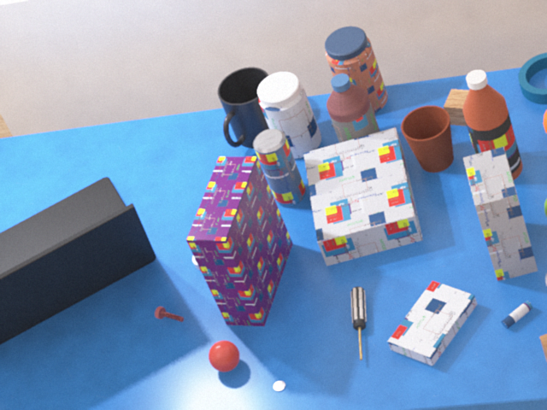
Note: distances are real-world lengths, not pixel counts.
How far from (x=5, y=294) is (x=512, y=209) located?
784mm

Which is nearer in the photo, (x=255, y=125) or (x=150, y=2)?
(x=255, y=125)

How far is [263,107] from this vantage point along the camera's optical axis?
9.510 feet

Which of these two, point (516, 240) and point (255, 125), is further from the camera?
point (255, 125)

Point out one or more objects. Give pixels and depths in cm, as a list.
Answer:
- screwdriver (358, 313): 266.9 cm
- ball (224, 355): 265.8 cm

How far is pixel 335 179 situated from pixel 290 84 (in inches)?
7.26

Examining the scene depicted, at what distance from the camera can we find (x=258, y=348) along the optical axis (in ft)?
8.871

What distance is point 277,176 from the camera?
284.1 centimetres

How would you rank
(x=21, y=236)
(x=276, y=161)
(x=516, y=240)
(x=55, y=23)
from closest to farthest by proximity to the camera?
1. (x=516, y=240)
2. (x=276, y=161)
3. (x=21, y=236)
4. (x=55, y=23)

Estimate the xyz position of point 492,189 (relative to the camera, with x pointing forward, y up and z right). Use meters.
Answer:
(2.556, 0.023, 0.316)

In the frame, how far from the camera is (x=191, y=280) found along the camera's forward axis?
9.331 ft

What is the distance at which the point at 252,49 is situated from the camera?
322.9 cm

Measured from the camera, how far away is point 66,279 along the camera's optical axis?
278.9 cm

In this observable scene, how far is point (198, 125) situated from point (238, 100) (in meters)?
0.099

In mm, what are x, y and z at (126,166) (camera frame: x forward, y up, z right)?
(3076, 66, -254)

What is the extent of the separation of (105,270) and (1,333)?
195 millimetres

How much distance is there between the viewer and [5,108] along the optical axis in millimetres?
3411

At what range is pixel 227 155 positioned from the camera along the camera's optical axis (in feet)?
9.914
